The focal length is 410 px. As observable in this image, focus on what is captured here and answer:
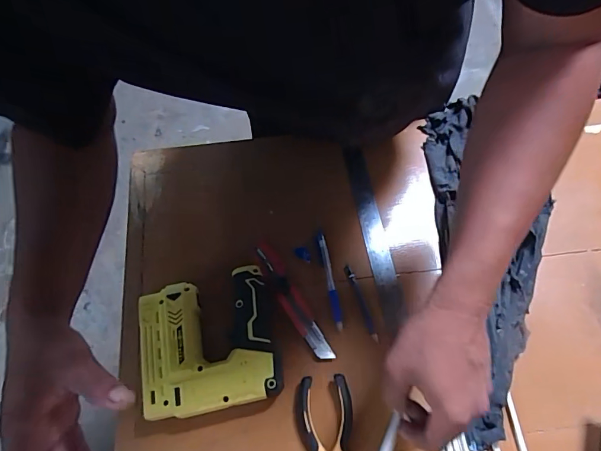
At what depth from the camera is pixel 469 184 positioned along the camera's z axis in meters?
0.34

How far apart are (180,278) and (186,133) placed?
1.24 m

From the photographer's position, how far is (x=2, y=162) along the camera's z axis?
1625 millimetres

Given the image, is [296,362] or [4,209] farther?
[4,209]

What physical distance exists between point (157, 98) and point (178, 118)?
0.11m

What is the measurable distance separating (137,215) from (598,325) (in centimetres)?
61.4

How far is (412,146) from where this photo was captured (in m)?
0.63

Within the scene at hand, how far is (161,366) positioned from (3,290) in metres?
1.30

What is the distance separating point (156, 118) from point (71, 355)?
146.4 centimetres

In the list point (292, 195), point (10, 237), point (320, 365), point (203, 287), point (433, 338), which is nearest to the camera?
point (433, 338)

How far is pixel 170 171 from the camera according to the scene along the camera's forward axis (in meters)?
0.61

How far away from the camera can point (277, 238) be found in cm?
55.7

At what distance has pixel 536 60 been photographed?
1.107 feet

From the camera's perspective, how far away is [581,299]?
0.51 metres

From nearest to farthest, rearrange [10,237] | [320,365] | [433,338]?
1. [433,338]
2. [320,365]
3. [10,237]

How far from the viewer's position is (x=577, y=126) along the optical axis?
0.33 m

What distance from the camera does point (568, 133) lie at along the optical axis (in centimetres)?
32.7

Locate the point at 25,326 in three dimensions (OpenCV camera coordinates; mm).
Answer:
(-222, 82, 331)

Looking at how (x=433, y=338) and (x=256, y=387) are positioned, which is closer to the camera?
(x=433, y=338)

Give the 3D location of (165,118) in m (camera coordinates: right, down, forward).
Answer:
(-0.542, -0.428, 1.649)

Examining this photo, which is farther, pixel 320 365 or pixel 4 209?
pixel 4 209

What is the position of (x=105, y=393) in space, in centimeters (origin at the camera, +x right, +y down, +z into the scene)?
(-14.1, 12.1, 29.7)

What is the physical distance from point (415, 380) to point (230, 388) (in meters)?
0.20
